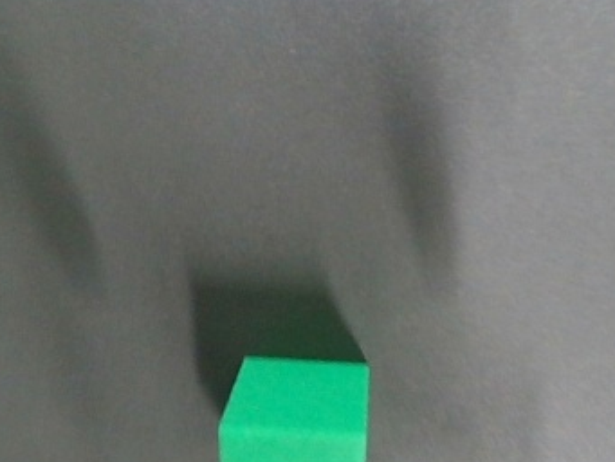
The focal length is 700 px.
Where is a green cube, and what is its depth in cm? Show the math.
Location: (293, 453)
Opposite edges: (219, 450), (367, 456)
Apparent size = √((367 − 219)² + (456 − 450)²) = 148 px
Physical size ≈ 3.5 cm
Distance from the camera = focal length × physical size ÷ apparent size = 700 × 3.5 ÷ 148 = 16.6 cm
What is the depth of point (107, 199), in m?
0.173
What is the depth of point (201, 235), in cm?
17.7
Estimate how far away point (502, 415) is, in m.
0.198
